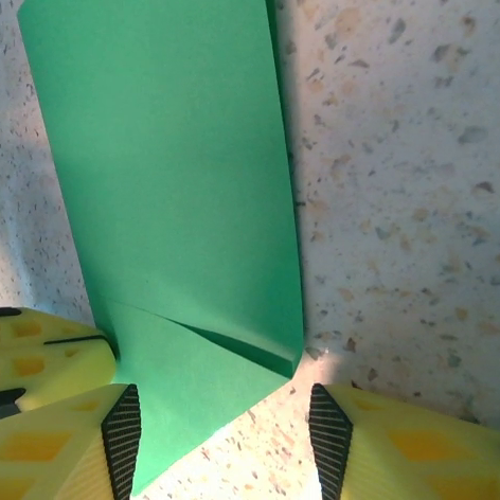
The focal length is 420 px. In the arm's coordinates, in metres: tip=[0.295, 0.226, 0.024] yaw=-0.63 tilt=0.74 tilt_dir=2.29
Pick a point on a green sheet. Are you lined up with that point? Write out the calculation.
Green sheet: pixel (157, 89)
Going straight down, the gripper lands at: (269, 370)
Gap right in the image ~ -0.036 m
Gap up in the image ~ 0.069 m
Image right, in the arm's axes = (cos(yaw), sin(yaw)) = (cos(-0.63), sin(-0.63)) = (0.808, -0.589)
Image up, in the arm's axes = (-sin(yaw), cos(yaw)) = (0.589, 0.808)
Move = gap right * image right + gap up * image up = -0.036 * (0.808, -0.589) + 0.069 * (0.589, 0.808) = (0.012, 0.077) m
Goal = tip + move = (0.295, 0.226) + (0.012, 0.077) = (0.307, 0.303) m
Length of the move = sqrt(0.012**2 + 0.077**2) = 0.078 m
Lined up (within 0.02 m)? 0.078 >= 0.02, so no
